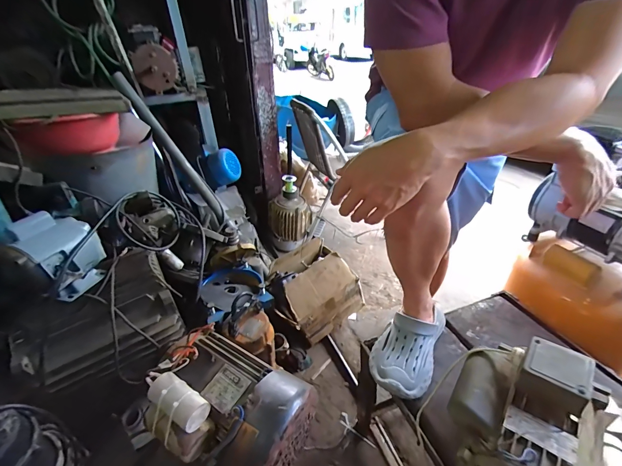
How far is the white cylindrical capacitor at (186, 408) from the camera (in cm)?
51.6
